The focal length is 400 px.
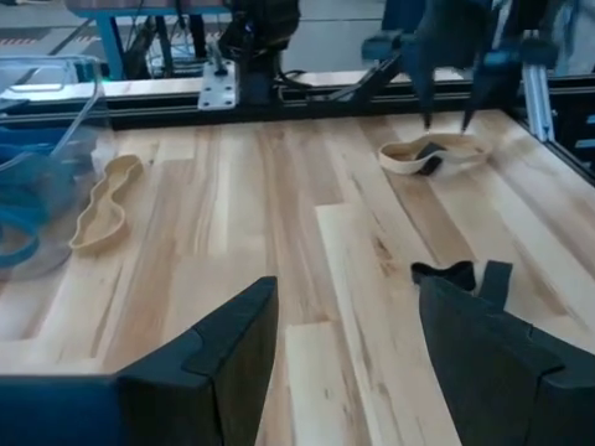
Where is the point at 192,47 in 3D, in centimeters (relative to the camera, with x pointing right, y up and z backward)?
(-73.0, 122.8, -285.0)

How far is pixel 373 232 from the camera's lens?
1.241ft

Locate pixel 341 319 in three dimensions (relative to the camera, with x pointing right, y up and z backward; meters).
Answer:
(0.034, -0.073, -0.302)

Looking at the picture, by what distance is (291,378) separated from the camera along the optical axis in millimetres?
266

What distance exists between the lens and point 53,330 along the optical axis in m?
0.301

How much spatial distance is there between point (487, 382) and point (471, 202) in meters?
0.375

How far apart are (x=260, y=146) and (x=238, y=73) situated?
4.39 inches

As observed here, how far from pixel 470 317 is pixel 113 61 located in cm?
173.5

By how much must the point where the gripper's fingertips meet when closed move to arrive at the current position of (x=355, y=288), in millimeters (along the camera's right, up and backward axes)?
(32, -33, -217)

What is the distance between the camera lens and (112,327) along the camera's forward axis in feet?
0.990

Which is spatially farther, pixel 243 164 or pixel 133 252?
pixel 243 164

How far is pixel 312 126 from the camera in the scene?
0.550 meters

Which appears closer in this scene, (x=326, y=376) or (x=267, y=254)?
(x=326, y=376)

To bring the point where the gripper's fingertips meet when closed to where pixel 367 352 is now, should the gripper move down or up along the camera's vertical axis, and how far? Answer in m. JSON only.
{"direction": "down", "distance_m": 0.071}

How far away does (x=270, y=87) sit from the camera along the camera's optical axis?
0.551 m

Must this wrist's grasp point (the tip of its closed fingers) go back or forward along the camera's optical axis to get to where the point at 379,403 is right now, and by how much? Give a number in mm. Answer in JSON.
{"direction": "forward", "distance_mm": 141}

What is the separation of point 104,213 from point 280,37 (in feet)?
0.973

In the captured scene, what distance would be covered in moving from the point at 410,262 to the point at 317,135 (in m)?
0.247

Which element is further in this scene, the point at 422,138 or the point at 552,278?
the point at 422,138

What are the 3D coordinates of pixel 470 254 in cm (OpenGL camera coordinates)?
(15.5, -2.8, -35.2)

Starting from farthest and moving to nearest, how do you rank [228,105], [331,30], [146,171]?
[331,30], [228,105], [146,171]

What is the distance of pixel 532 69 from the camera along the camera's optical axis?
52.1 cm

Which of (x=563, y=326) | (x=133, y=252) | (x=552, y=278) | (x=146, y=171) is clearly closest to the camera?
(x=563, y=326)

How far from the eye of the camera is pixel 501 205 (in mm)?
407

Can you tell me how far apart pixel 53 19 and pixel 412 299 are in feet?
17.577

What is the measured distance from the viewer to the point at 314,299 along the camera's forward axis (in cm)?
31.8

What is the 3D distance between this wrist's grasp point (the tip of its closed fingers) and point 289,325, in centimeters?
20.0
